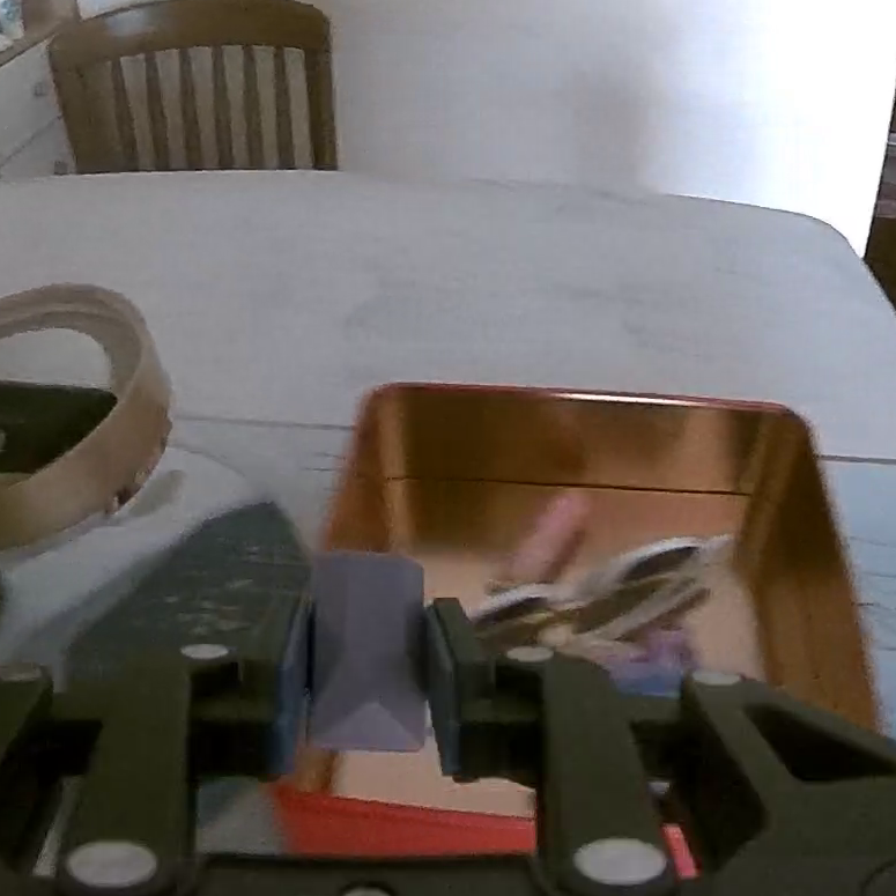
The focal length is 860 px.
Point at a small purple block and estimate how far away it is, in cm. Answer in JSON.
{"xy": [368, 651], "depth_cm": 12.2}
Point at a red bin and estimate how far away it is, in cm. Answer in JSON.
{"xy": [839, 553], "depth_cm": 26.0}
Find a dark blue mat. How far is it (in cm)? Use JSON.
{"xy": [204, 587], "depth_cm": 35.3}
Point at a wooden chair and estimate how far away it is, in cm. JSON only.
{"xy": [204, 90], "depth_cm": 123.2}
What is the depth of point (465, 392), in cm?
34.2
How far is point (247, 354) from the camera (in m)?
0.480
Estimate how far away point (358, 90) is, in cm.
124.2
